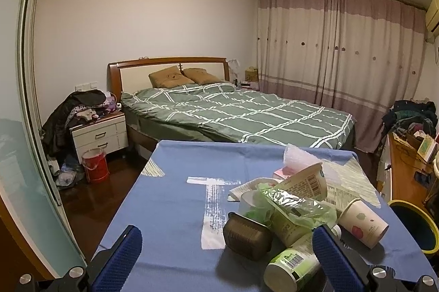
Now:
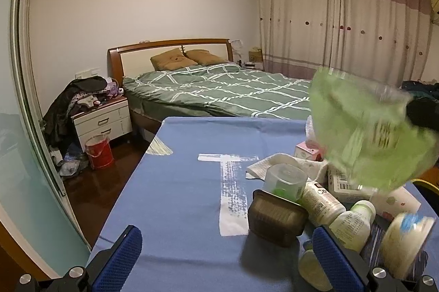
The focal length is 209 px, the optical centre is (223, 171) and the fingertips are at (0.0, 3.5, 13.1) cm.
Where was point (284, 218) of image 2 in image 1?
[251, 236]
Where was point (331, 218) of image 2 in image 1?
[297, 237]
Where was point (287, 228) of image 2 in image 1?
[255, 245]
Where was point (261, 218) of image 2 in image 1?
[233, 235]
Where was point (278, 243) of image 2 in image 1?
[248, 257]
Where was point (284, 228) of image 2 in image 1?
[252, 245]
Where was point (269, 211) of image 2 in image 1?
[240, 230]
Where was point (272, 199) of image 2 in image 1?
[242, 220]
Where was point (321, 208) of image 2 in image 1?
[288, 229]
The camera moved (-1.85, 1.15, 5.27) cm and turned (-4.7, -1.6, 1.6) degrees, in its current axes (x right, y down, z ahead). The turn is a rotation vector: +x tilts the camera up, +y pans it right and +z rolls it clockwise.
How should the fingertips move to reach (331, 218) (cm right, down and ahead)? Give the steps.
In image 1: (297, 237)
Lens distortion: too large to triangulate
Estimated depth ~ 23.0 cm
Right of the camera ~ 13.5 cm
Down from the camera ~ 5.8 cm
From the fingertips = (right, down, depth) - fingertips = (13.5, 5.8, 23.0) - (0.0, 3.5, 13.1) = (13.5, 2.3, 9.9) cm
Between the fingers? no
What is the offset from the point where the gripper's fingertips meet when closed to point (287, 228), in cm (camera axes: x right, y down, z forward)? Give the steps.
In image 1: (255, 245)
Lens distortion: too large to triangulate
Estimated depth ~ 20.7 cm
Right of the camera ~ 6.8 cm
Down from the camera ~ 6.0 cm
From the fingertips = (right, down, depth) - fingertips = (6.8, 6.0, 20.7) - (0.0, 3.5, 13.1) = (6.8, 2.5, 7.6) cm
Between the fingers? no
